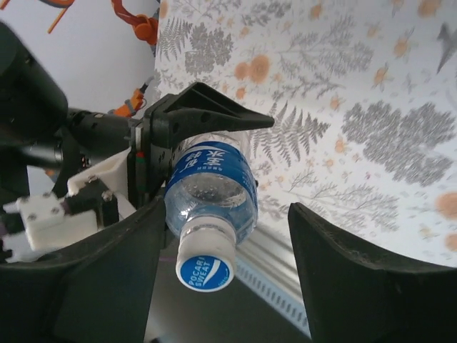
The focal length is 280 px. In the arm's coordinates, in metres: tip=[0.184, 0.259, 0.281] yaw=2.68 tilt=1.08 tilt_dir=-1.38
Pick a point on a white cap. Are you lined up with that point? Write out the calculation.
White cap: pixel (205, 264)
Where the gripper would land if it went straight down: (401, 174)
Gap right in the picture ≈ 0.003 m
Gap up in the picture ≈ -0.026 m
Picture right, in the arm's axes = (cos(yaw), sin(yaw)) = (cos(2.68), sin(2.68)) = (-0.895, 0.445)
Picture up, in the arm's axes = (-sin(yaw), cos(yaw)) = (-0.445, -0.895)
Move = gap right · picture right + gap up · picture up = 0.003 · (-0.895, 0.445) + (-0.026) · (-0.445, -0.895) = (0.009, 0.025) m
Target = tip + move = (0.184, 0.259) + (0.009, 0.025) = (0.193, 0.284) m
Length of the move = √(0.009² + 0.025²) = 0.027 m
Lined up (within 0.02 m)? 0.027 ≥ 0.02, so no
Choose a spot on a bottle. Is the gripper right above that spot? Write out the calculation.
Bottle: pixel (210, 191)
Where the gripper would land if it went straight down: (401, 174)
Gap right in the picture ≈ -0.018 m
Gap up in the picture ≈ 0.005 m (measured in the arm's xy plane; from this camera angle, the point appears below the landing spot)
Picture right, in the arm's axes = (cos(yaw), sin(yaw)) = (cos(2.68), sin(2.68)) = (-0.895, 0.445)
Picture up, in the arm's axes = (-sin(yaw), cos(yaw)) = (-0.445, -0.895)
Move = gap right · picture right + gap up · picture up = -0.018 · (-0.895, 0.445) + 0.005 · (-0.445, -0.895) = (0.014, -0.012) m
Target = tip + move = (0.184, 0.259) + (0.014, -0.012) = (0.198, 0.247) m
Length of the move = √(0.014² + (-0.012)²) = 0.018 m
Lined up (within 0.02 m)? 0.018 < 0.02, so yes
